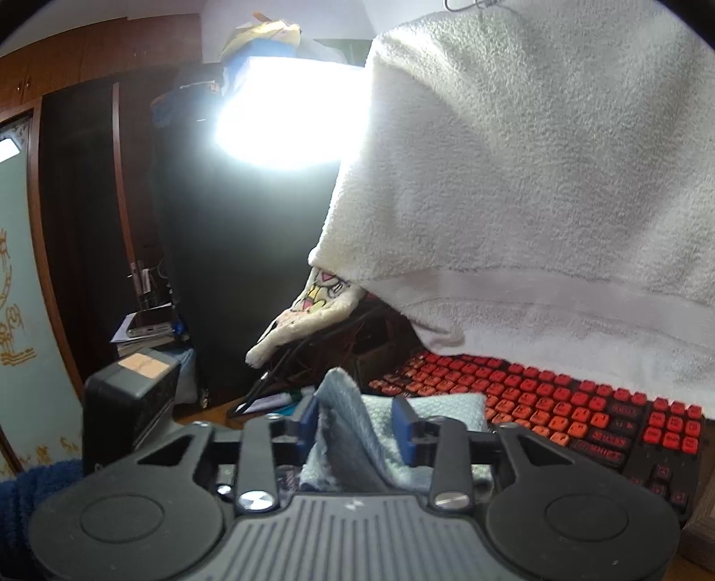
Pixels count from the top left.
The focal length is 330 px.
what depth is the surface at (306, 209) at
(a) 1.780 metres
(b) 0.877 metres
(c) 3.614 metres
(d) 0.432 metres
d
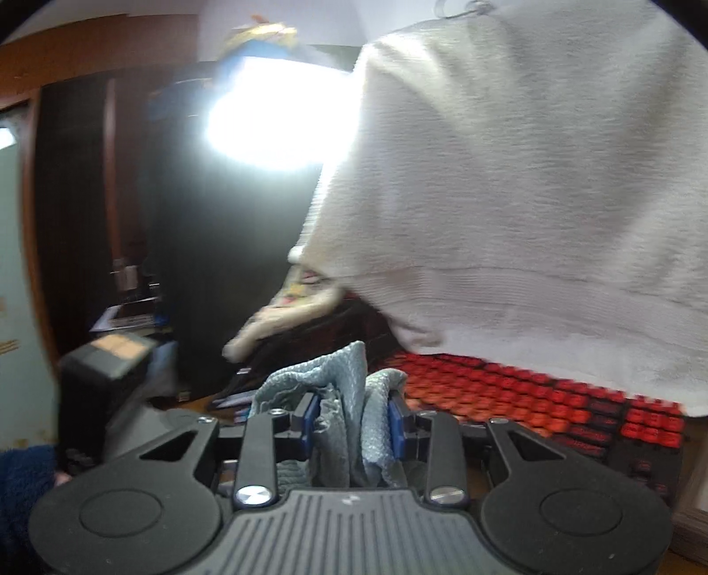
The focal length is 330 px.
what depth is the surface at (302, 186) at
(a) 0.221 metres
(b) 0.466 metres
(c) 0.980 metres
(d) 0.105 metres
b
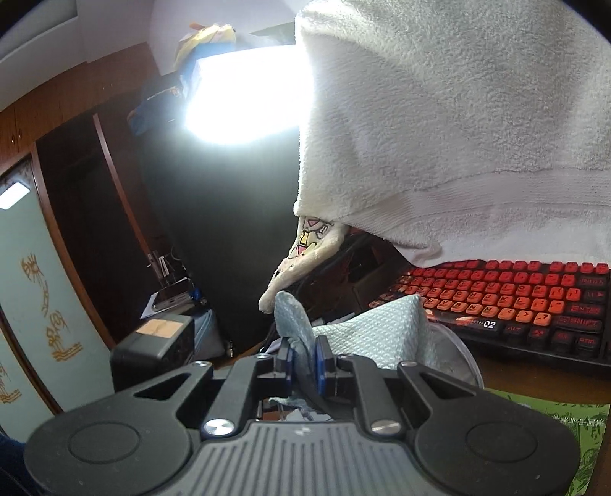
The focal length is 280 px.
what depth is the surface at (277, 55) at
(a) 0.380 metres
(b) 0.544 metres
a
